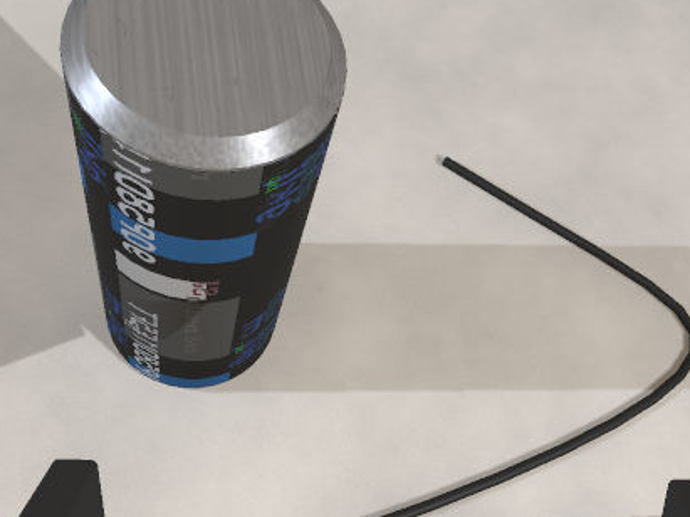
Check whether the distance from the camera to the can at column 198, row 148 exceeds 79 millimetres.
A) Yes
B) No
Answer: A
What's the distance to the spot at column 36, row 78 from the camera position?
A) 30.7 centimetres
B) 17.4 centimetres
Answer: A
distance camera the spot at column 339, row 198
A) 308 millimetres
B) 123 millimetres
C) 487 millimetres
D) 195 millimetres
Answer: A
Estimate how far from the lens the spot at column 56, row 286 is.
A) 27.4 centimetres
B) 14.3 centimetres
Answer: A
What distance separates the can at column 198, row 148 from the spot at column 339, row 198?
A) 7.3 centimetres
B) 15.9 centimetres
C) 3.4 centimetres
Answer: B
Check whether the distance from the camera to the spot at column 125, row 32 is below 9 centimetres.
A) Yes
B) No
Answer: B
